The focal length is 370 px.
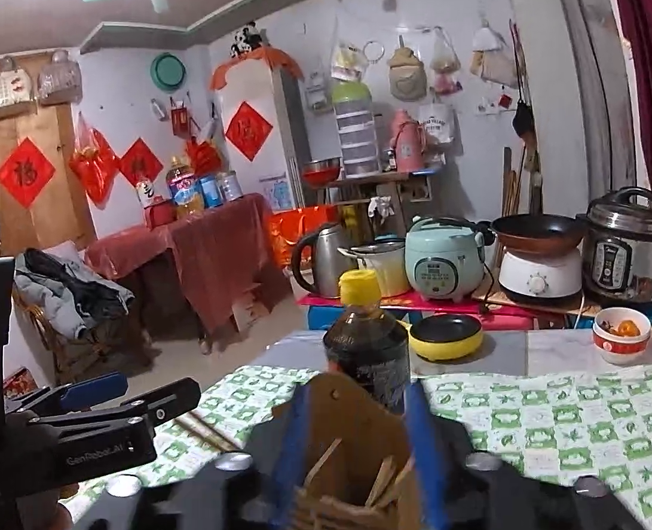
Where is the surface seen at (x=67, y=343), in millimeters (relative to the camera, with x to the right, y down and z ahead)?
(-1280, 343, 1453)

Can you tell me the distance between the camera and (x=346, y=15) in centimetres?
222.9

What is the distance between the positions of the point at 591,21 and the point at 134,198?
10.808 ft

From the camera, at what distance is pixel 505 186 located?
7.060 feet

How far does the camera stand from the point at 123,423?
137mm

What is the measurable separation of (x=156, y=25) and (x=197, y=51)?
2.296 ft

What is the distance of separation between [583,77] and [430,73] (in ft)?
3.265

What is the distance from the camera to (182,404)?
18.4 cm

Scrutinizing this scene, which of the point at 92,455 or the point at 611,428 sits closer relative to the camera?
the point at 92,455

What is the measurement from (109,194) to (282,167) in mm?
1284

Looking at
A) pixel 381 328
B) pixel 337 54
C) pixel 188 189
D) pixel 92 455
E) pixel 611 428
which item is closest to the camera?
pixel 92 455

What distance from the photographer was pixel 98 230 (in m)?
2.224

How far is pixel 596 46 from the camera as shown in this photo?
4.672 ft

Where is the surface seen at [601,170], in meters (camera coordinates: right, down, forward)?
(1.591, -0.602, 1.669)

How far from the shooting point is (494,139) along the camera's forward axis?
6.905 feet

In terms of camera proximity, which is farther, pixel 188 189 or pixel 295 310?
pixel 295 310

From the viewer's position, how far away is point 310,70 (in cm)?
249.7

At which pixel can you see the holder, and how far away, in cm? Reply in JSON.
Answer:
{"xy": [352, 514], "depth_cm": 22.9}
